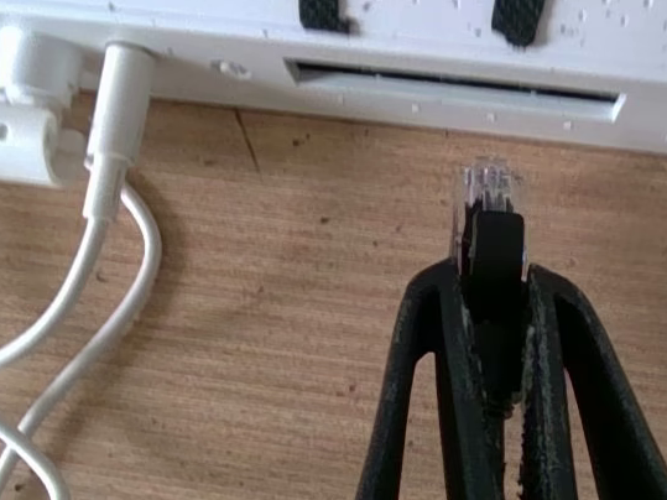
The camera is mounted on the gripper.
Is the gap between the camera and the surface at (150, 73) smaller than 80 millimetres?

no

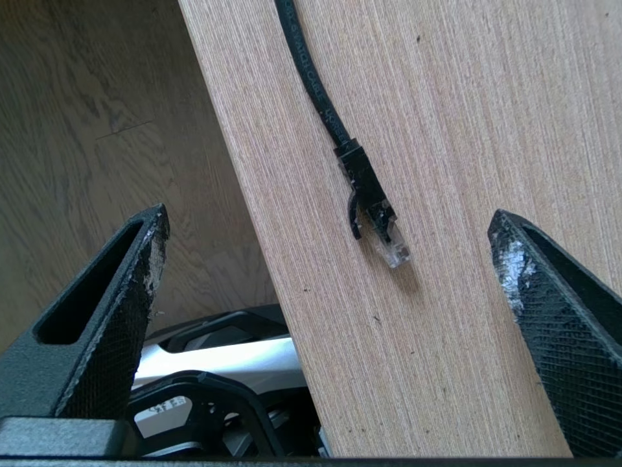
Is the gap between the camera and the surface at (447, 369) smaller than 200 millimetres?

yes

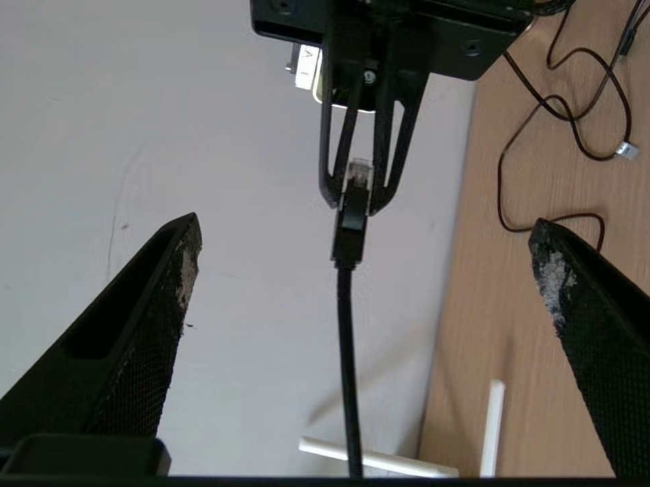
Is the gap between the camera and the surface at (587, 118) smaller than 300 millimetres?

no

